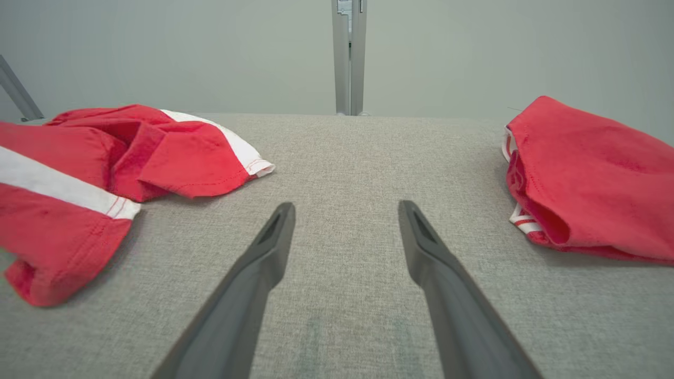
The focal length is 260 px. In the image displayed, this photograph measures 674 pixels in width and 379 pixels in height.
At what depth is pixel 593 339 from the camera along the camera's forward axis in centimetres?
13.6

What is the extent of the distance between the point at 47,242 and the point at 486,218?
312 millimetres

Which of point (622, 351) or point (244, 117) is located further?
point (244, 117)

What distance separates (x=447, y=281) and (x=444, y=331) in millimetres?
13

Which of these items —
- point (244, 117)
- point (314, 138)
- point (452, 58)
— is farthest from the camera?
point (452, 58)

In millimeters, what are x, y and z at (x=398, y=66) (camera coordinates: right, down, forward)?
(148, -300, 622)

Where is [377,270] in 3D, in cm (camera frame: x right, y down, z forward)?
(2.6, 5.2, 17.0)

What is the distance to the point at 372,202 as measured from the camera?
21.8 centimetres

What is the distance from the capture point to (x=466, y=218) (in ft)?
0.668

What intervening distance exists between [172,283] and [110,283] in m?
0.045

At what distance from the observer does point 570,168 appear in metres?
0.201

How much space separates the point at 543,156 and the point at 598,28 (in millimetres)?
599

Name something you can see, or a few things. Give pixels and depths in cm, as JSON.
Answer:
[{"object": "metal post", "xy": [349, 52], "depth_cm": 61.4}, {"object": "garment", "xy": [106, 158], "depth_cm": 22.1}]

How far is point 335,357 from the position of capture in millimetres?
134

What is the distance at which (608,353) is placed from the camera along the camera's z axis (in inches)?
5.12

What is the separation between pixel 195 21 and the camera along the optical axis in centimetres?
60.3

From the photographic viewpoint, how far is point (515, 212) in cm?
20.3

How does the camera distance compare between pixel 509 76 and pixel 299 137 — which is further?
pixel 509 76
